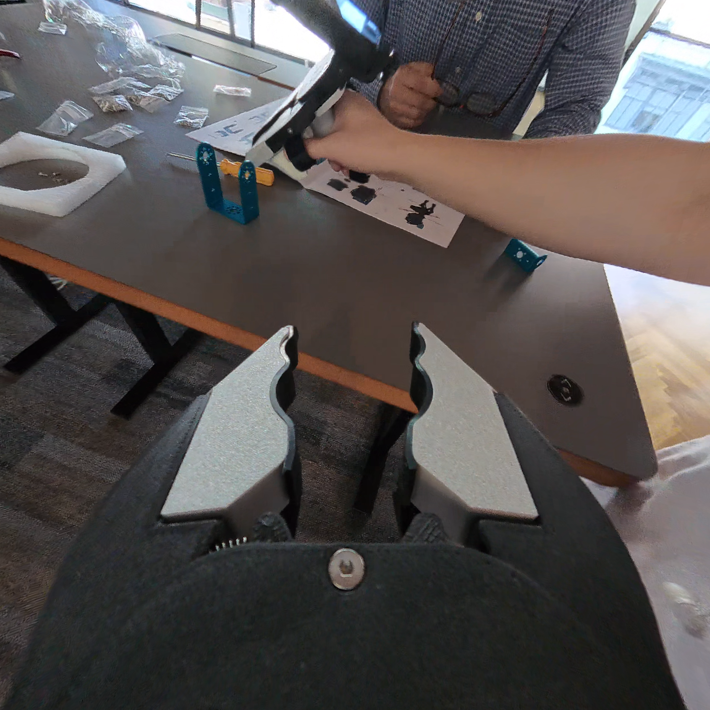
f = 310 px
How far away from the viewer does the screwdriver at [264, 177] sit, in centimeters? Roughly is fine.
about 40 cm
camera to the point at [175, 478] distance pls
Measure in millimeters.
about 69 mm
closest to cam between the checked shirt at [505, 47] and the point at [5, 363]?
the checked shirt at [505, 47]
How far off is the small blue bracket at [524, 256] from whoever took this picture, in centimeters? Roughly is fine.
about 39 cm
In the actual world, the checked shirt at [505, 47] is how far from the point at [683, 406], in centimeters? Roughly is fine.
about 222 cm
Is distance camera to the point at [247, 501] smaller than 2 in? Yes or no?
no
